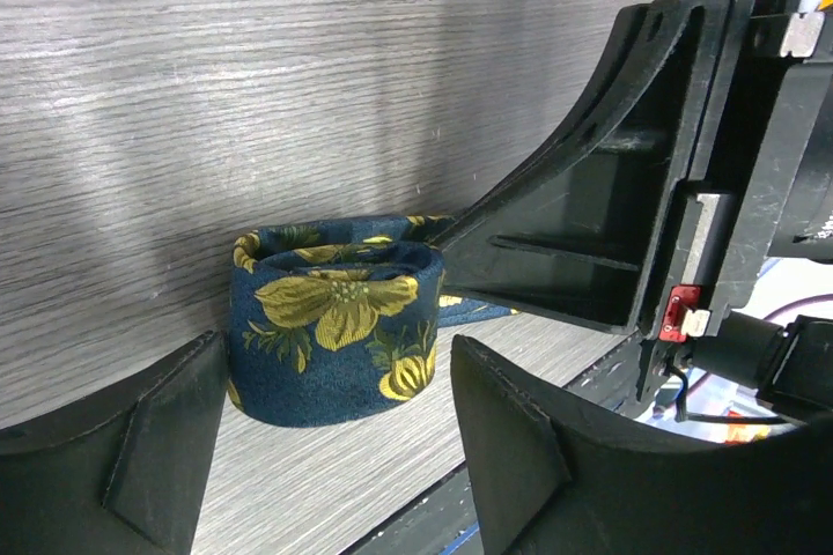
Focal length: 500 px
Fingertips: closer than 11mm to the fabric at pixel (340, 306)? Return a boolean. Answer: false
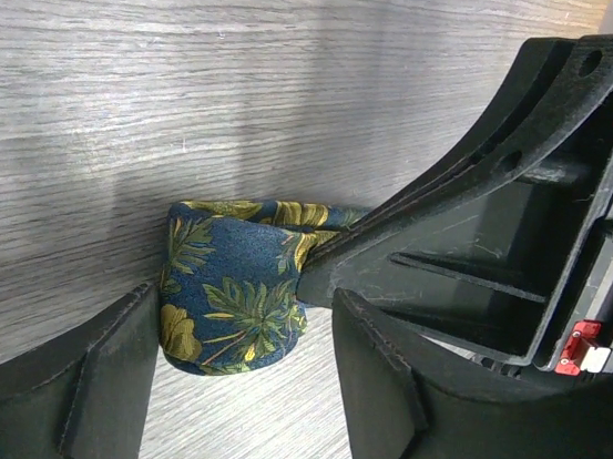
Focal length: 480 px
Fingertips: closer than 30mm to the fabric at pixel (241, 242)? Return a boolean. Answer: true
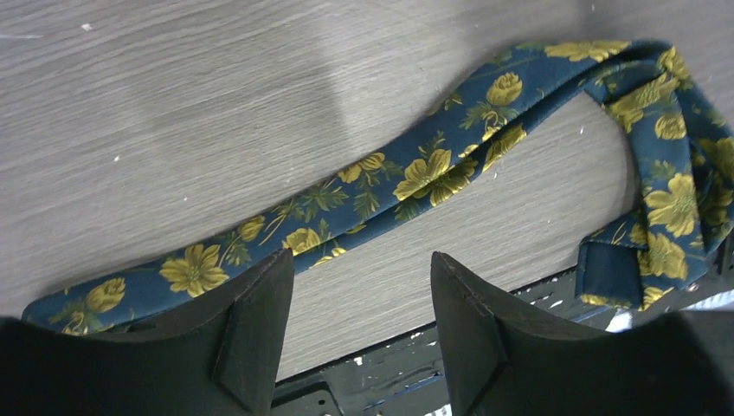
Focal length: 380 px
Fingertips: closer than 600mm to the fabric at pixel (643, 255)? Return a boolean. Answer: true
